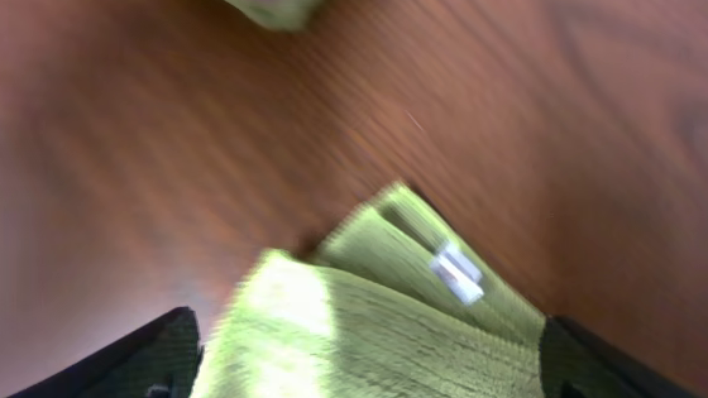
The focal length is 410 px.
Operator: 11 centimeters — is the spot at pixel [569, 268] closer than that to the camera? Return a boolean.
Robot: false
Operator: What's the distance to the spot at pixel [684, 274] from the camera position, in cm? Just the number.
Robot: 19.0
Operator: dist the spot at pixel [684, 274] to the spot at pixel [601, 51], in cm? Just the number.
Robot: 12.3
